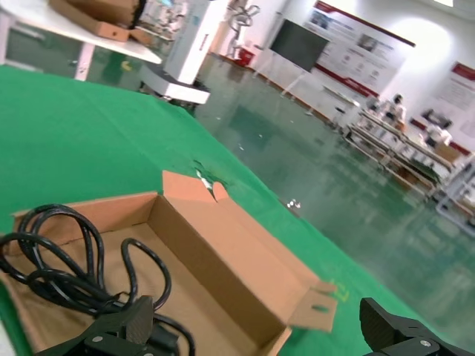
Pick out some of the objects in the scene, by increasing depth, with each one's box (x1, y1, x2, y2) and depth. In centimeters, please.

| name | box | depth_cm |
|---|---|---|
| black power cable | [0, 204, 195, 356] | 25.3 |
| open cardboard box | [1, 172, 337, 356] | 35.0 |
| white table | [0, 0, 162, 81] | 98.4 |
| open cardboard box | [49, 0, 153, 45] | 117.9 |
| white robot base | [139, 63, 210, 105] | 283.3 |
| wall poster board | [415, 62, 475, 151] | 525.5 |
| metal workbench | [343, 111, 463, 198] | 554.4 |
| wall poster board | [305, 1, 416, 96] | 583.1 |
| black display screen | [270, 19, 329, 72] | 609.2 |
| red bucket | [235, 48, 255, 67] | 643.6 |

